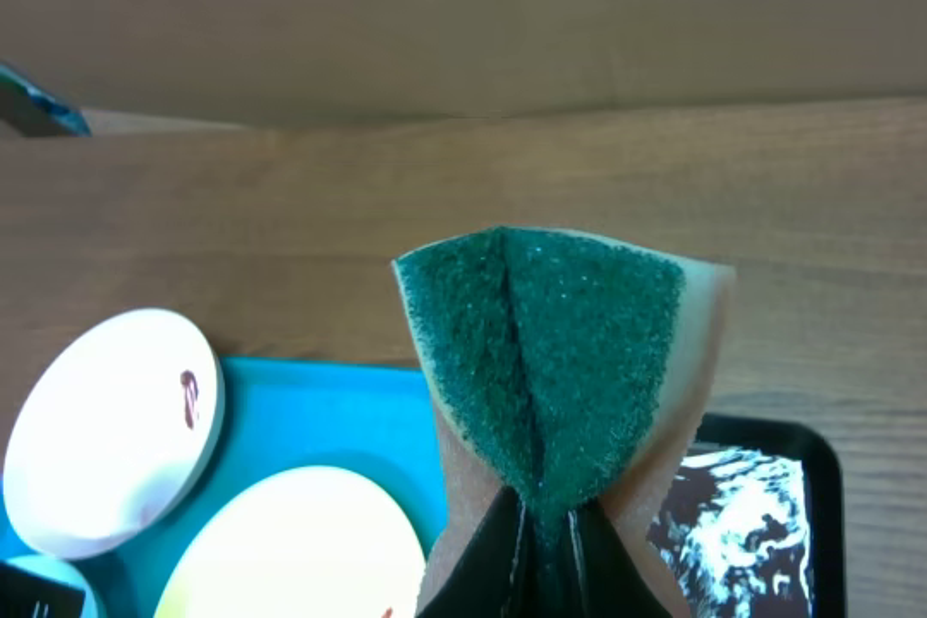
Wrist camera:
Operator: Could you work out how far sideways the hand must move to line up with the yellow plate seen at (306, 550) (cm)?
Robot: left by 15.7
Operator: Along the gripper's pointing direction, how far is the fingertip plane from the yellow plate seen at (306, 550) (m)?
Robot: 0.191
